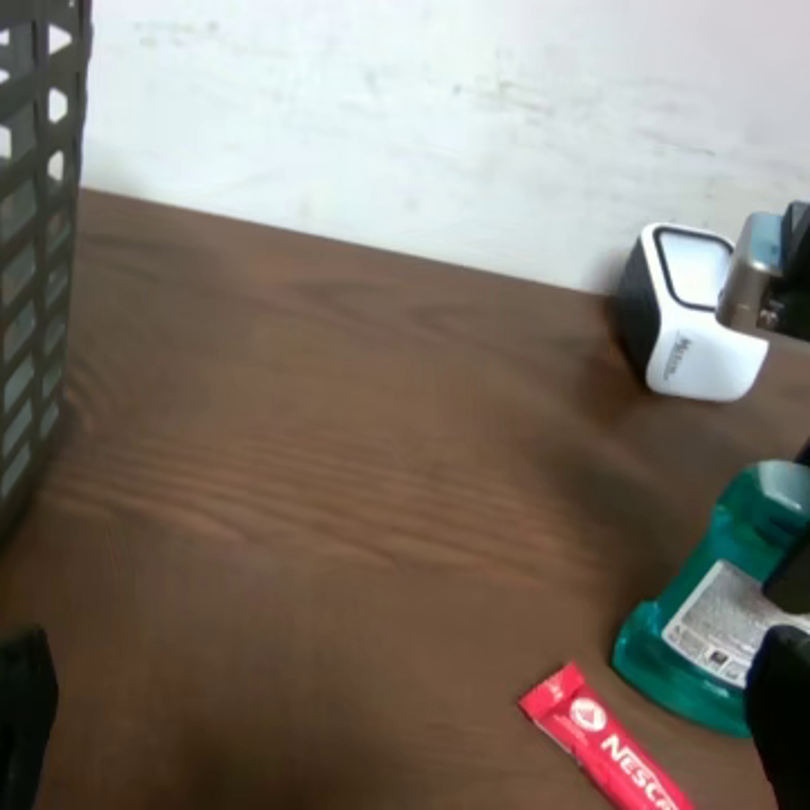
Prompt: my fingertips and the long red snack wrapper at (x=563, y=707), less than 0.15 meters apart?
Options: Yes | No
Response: No

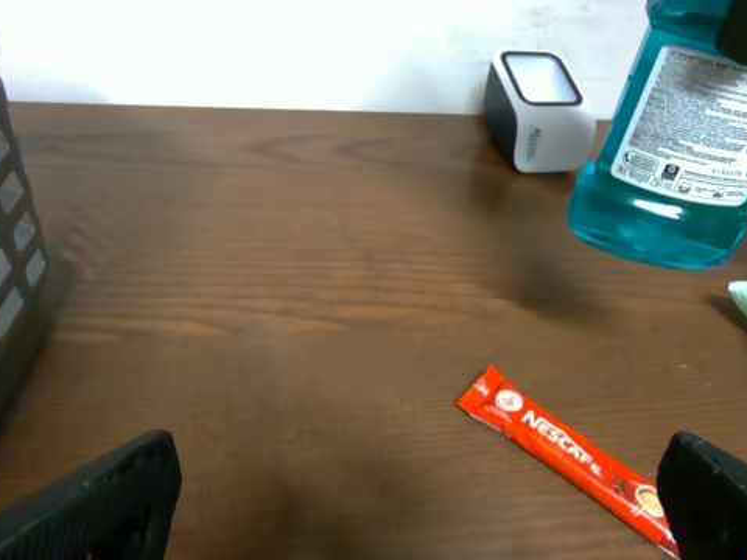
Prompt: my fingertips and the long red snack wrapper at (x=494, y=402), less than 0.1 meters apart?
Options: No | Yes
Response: No

